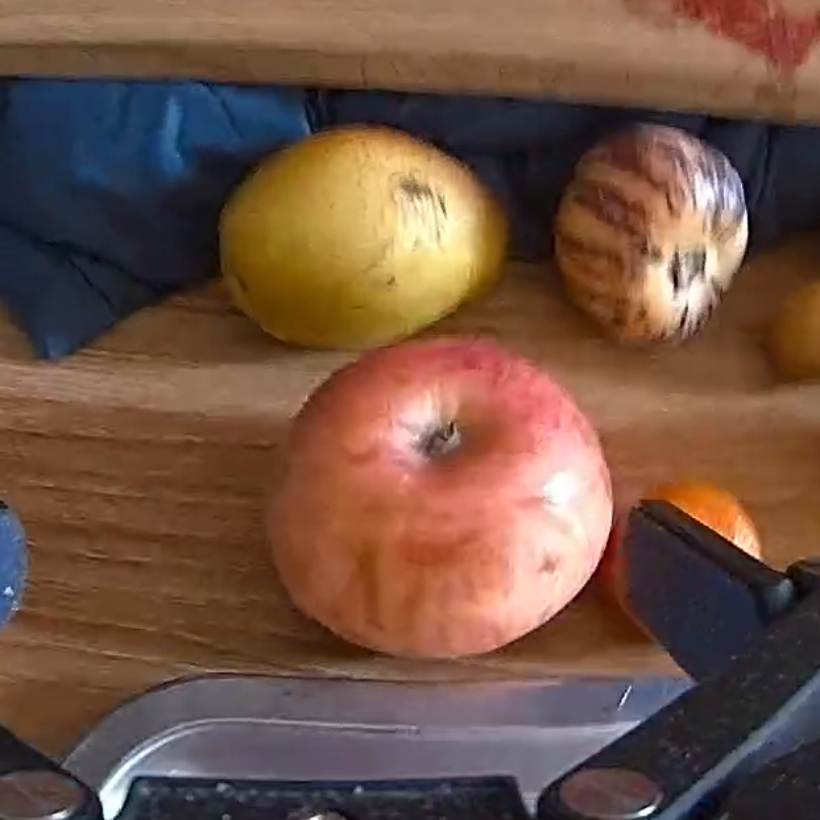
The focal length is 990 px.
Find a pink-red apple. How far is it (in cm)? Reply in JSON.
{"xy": [439, 517], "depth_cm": 16.7}
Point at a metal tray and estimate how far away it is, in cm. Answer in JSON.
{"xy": [299, 731], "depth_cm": 17.4}
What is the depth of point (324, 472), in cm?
17.6
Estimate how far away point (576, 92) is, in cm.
23.5
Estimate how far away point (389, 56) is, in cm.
23.5
